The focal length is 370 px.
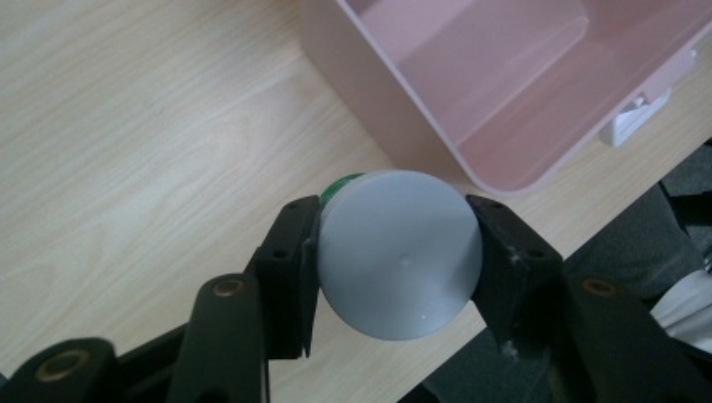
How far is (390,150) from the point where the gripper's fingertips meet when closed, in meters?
0.152

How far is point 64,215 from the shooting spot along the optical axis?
0.245 meters

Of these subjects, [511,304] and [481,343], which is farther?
[481,343]

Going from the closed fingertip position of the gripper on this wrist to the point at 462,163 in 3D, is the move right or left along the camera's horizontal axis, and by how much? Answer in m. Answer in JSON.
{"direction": "right", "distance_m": 0.037}

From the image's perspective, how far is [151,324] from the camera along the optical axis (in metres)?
0.262

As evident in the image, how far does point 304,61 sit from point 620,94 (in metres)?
0.195

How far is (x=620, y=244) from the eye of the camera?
409mm

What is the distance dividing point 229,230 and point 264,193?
1.46 inches

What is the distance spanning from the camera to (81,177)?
24.5 cm

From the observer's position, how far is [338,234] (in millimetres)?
86

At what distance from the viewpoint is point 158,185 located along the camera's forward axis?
25.4cm

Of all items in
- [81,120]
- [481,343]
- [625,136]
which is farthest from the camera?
[481,343]

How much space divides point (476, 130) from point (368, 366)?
8.33 inches

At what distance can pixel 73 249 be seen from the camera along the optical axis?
9.78 inches

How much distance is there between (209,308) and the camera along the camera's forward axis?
6.4 cm

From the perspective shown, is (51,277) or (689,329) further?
(689,329)

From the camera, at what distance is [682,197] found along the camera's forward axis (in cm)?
56.9

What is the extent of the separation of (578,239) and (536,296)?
11.63 inches

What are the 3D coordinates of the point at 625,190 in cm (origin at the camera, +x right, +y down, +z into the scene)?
(24.1, -1.0, 32.4)

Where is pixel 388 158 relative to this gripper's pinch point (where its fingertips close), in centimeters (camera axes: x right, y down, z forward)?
(1.5, -4.1, 16.9)

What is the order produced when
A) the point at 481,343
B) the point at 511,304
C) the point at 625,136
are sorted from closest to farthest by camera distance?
the point at 511,304 < the point at 625,136 < the point at 481,343

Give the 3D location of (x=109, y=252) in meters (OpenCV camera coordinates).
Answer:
(-0.172, 0.036, 0.253)

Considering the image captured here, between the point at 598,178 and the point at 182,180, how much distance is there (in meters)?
0.342

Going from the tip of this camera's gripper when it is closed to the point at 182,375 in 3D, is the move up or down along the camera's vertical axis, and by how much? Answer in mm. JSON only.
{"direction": "down", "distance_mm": 17}

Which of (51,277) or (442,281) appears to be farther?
(51,277)

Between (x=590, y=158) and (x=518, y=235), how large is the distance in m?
0.292

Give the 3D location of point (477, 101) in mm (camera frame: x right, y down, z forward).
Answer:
(97, -80, 290)
